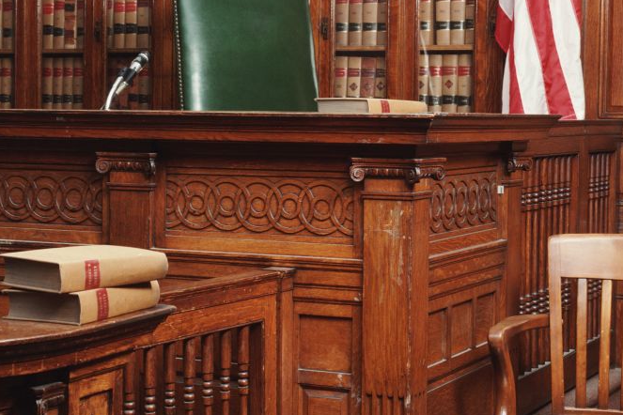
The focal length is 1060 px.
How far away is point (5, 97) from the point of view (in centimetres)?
529

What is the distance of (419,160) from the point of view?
2.25 m

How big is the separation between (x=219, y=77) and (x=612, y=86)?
1633mm

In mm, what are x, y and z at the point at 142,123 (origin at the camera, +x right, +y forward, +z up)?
(-388, 2439, 193)

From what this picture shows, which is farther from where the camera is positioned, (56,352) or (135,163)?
(135,163)

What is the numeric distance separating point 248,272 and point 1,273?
70 centimetres

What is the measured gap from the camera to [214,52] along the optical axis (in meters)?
3.47

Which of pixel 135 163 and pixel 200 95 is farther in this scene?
pixel 200 95

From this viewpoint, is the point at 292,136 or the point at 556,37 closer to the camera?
the point at 292,136

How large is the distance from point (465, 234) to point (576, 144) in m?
1.09

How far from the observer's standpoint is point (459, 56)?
4.56 m

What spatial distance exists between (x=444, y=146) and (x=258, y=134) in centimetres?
43

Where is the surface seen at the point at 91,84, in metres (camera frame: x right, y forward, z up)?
(-1.05, 5.06, 0.59)

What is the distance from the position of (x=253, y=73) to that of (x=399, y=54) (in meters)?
1.22

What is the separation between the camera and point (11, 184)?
2692mm

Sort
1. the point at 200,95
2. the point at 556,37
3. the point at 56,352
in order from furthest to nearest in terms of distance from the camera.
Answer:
the point at 556,37, the point at 200,95, the point at 56,352

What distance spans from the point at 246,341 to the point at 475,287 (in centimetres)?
75

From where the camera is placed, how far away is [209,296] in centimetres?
208

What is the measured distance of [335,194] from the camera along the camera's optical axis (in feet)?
7.70

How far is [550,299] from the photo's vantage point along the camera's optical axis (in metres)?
2.60

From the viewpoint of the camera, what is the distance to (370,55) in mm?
4705

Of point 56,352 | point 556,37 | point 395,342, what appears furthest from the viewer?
point 556,37

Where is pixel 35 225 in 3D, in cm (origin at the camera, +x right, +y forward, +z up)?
(-69, 266, -5)
